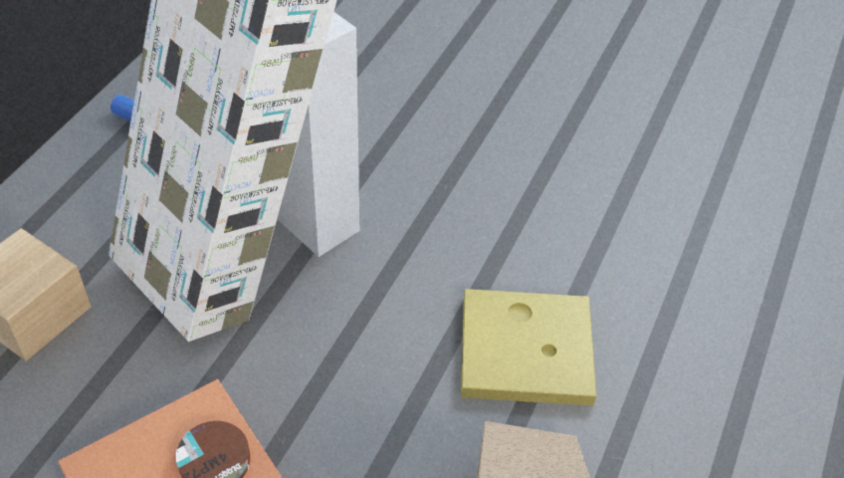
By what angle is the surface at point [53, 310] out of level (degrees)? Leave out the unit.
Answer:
90
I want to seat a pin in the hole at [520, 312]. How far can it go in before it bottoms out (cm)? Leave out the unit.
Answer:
0.3
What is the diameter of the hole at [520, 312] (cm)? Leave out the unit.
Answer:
1.4
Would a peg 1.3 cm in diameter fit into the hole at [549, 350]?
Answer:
no
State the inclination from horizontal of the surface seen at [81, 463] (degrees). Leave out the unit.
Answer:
0
